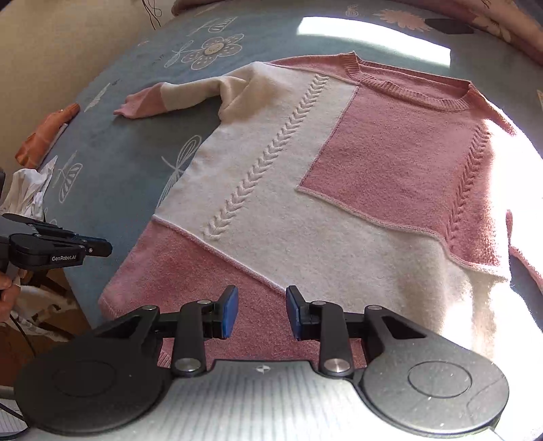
How far is it from the surface at column 61, row 314 over to the surface at column 111, row 298?
Answer: 21.9 in
what is distance between the surface at column 254, row 85 and the sweater at column 304, row 203
Answer: 7.8 in
Depth to the sweater at column 304, row 203, please.
Answer: 9.9 in
